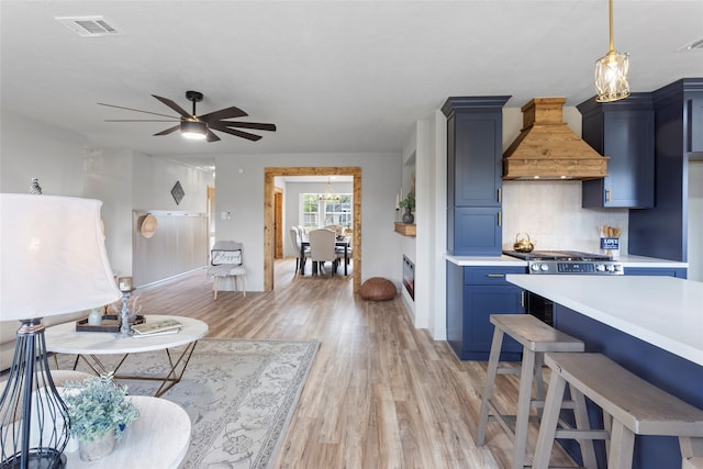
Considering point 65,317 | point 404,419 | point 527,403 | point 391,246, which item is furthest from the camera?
point 391,246

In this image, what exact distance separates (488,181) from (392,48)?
1568mm

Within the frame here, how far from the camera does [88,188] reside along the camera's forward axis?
18.2 feet

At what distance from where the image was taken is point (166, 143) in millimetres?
5168

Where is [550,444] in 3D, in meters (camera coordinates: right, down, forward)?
(0.76, 0.80, 1.30)

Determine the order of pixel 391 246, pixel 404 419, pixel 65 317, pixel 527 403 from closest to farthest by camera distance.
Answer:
pixel 527 403, pixel 404 419, pixel 65 317, pixel 391 246

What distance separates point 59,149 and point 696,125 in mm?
6759

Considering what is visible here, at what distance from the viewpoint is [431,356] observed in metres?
3.11

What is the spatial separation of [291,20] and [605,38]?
6.61ft

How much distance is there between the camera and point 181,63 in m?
2.53

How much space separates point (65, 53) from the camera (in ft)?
7.92

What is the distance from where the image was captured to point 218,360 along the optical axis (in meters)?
2.99

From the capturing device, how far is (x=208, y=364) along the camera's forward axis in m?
2.91

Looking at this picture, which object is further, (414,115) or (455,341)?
(414,115)

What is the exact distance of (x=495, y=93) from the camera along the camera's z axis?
10.2 feet

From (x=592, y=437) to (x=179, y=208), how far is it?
7.46 meters

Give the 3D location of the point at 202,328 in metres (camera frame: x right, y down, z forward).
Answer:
(-1.05, 0.66, 2.40)

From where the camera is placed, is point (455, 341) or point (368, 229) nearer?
point (455, 341)

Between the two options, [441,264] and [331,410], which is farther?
[441,264]

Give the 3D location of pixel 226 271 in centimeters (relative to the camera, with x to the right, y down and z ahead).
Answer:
(-202, 60, 552)

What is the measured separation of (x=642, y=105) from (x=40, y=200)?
4268 mm

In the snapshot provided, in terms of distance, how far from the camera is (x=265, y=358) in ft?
9.97

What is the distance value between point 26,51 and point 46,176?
7.71 feet
